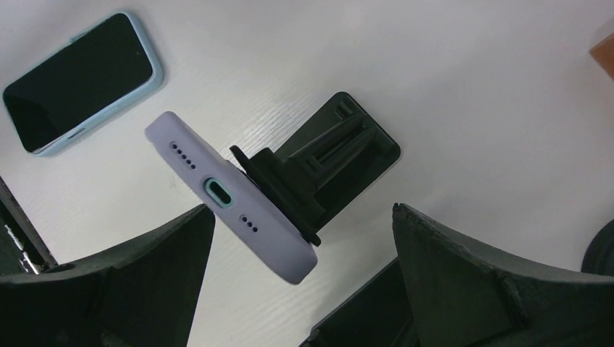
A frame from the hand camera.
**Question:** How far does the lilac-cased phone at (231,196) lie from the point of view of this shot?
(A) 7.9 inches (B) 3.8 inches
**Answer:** B

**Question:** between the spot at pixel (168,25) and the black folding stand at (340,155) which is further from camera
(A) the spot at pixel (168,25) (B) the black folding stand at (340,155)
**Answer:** A

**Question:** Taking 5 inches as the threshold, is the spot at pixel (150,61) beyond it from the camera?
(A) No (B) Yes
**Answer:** B

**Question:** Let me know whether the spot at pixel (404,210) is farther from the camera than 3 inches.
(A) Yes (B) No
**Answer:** A

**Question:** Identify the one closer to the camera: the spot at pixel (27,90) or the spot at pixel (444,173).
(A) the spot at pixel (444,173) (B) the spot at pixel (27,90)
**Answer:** A

